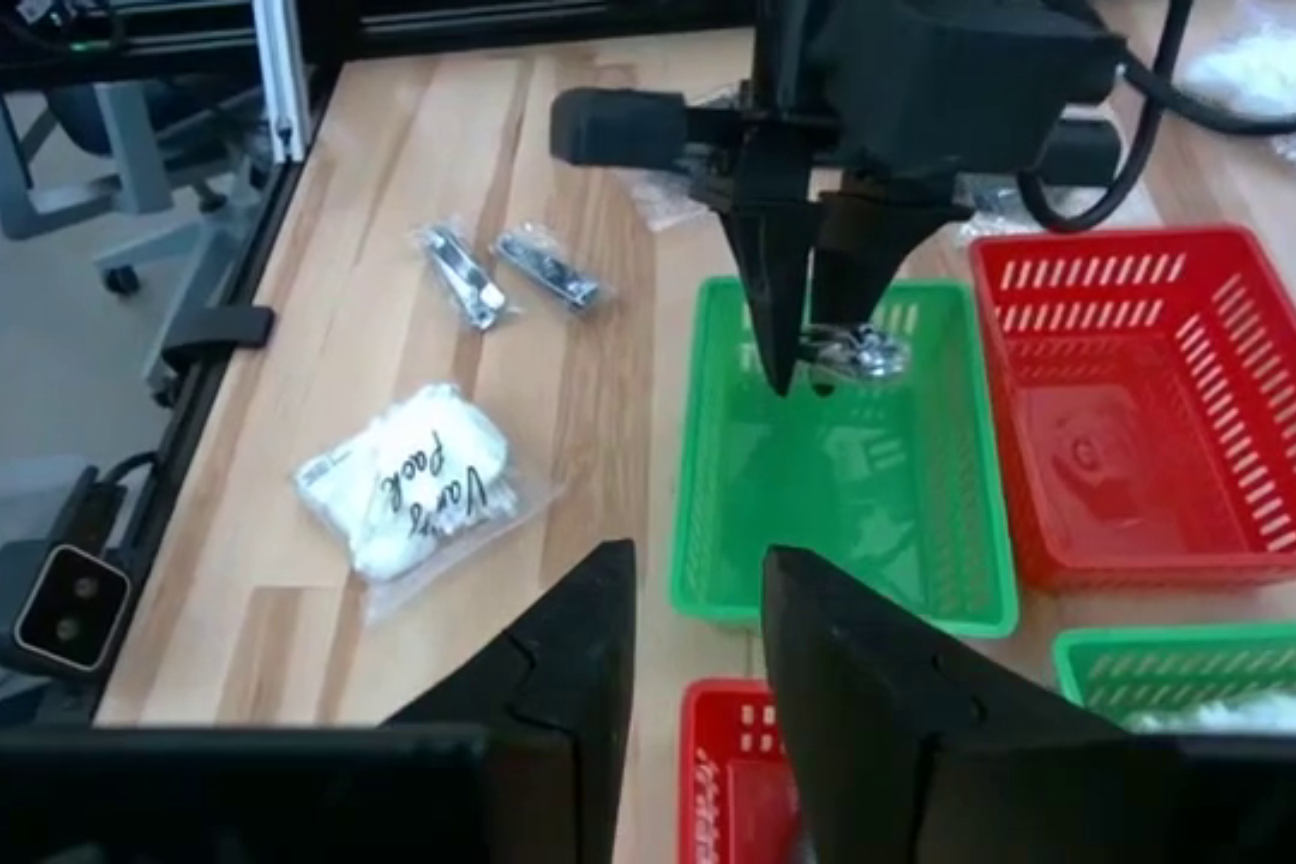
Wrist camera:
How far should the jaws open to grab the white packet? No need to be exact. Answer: around 8 cm
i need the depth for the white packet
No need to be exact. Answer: around 34 cm
